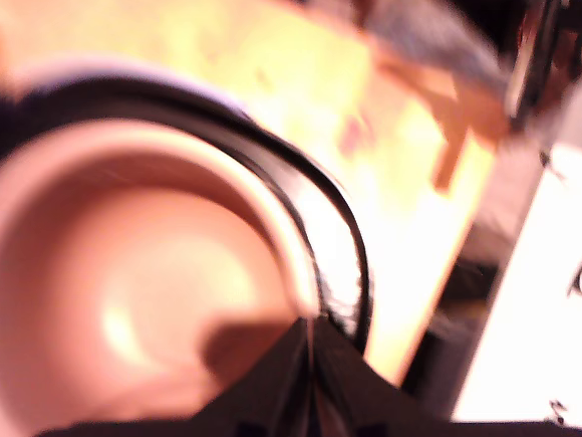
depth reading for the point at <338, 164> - 15.4 inches.
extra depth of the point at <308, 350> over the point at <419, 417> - 1.7 inches.
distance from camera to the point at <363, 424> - 2.9 inches.
